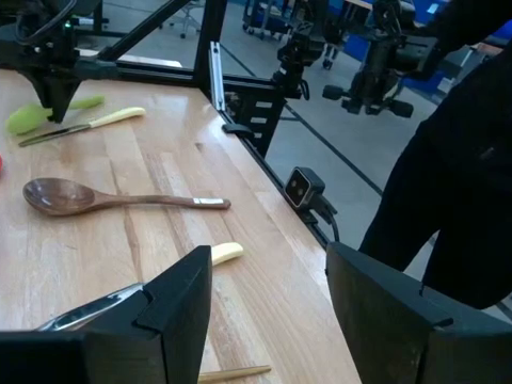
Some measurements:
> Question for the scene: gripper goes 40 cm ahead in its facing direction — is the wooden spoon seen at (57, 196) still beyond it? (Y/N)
N
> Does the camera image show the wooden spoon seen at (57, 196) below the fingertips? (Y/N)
N.
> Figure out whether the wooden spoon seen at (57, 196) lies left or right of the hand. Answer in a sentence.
To center on the wooden spoon seen at (57, 196), the arm must translate left.
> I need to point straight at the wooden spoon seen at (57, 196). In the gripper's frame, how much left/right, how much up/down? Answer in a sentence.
To line the gripper up with the wooden spoon seen at (57, 196) in its own frame, it should move 19.9 cm to the left and 7.0 cm down.
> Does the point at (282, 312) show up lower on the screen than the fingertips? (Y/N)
Y.
